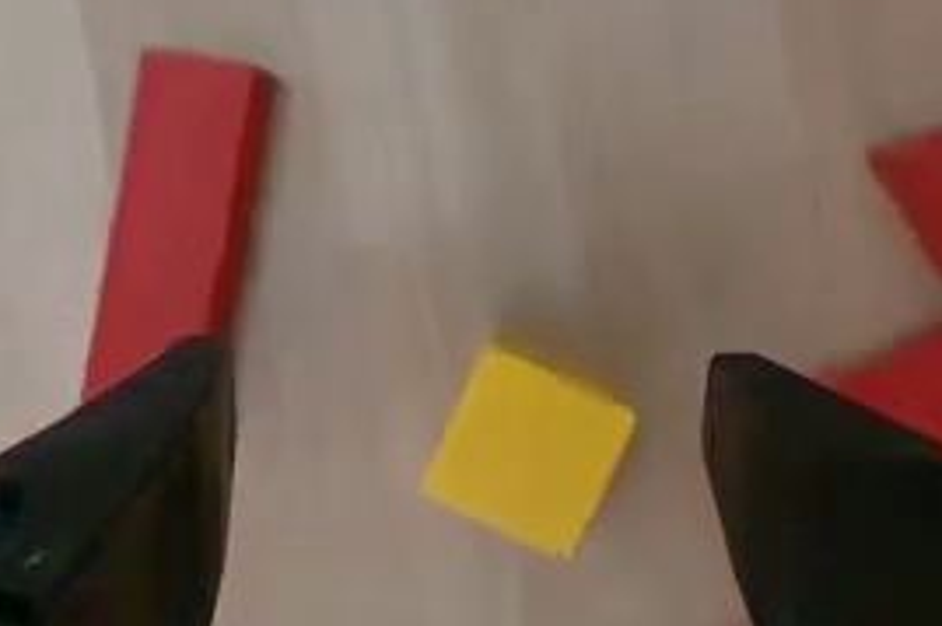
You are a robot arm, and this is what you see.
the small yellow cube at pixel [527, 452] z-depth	20.2 centimetres
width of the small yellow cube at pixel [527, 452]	3.0 centimetres
